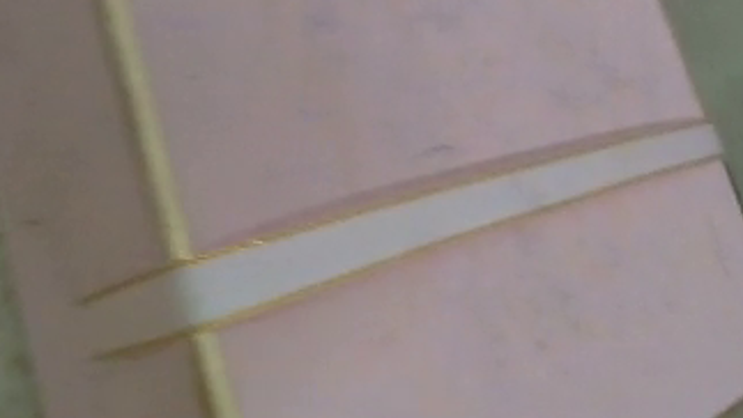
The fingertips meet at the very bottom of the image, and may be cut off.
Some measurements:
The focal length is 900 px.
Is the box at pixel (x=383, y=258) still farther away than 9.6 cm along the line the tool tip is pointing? No
